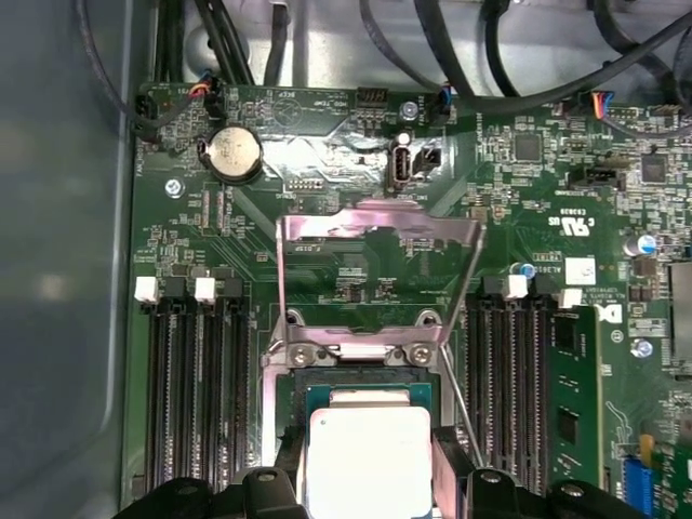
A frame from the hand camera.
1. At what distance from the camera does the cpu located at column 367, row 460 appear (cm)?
~14.1 centimetres
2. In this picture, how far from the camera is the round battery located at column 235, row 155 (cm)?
~16.7 centimetres
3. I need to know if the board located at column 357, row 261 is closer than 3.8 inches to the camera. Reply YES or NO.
NO
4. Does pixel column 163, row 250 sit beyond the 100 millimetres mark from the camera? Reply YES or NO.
YES
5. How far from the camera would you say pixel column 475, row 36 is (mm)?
~198 millimetres
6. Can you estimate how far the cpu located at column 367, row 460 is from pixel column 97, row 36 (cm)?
~16.8 centimetres
